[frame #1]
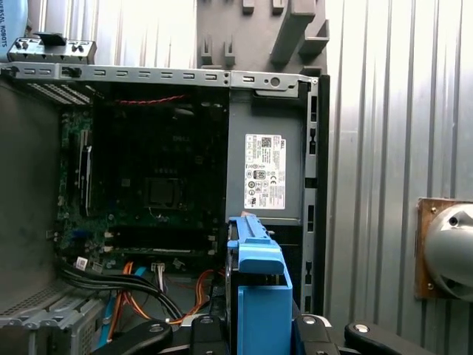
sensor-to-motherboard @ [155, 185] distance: 43.5 centimeters
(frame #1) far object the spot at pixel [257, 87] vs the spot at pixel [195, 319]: the spot at pixel [257, 87]
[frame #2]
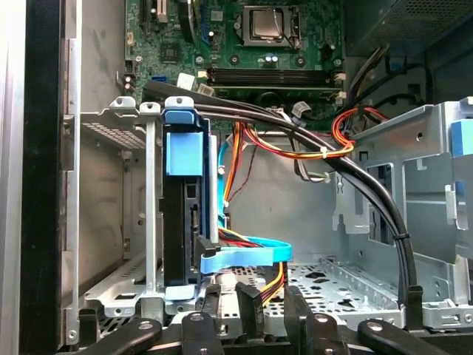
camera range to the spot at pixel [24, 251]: 15.2 centimeters
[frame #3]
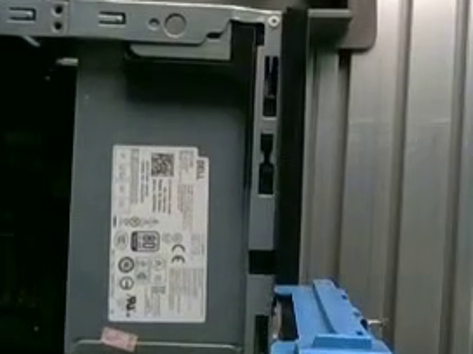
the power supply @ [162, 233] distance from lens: 30.6 centimeters
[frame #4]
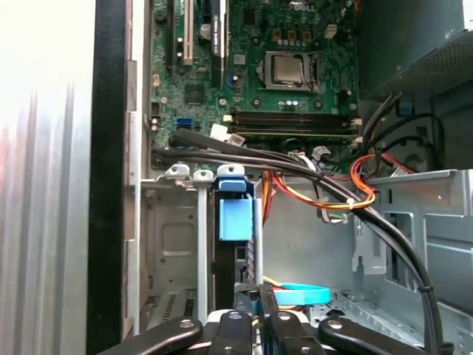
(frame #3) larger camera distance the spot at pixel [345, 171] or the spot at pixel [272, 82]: the spot at pixel [345, 171]
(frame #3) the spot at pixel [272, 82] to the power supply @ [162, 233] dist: 8.2 centimeters
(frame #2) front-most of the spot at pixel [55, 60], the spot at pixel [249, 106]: the spot at pixel [55, 60]
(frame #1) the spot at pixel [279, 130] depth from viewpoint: 30.6 centimeters
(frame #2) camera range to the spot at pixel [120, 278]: 21.1 centimeters
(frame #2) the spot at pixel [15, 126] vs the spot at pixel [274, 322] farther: the spot at pixel [15, 126]
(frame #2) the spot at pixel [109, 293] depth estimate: 18.1 centimeters
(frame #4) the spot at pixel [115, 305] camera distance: 15.9 centimeters
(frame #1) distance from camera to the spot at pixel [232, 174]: 30.3 centimeters
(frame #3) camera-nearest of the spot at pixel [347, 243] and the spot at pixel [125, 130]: the spot at pixel [125, 130]
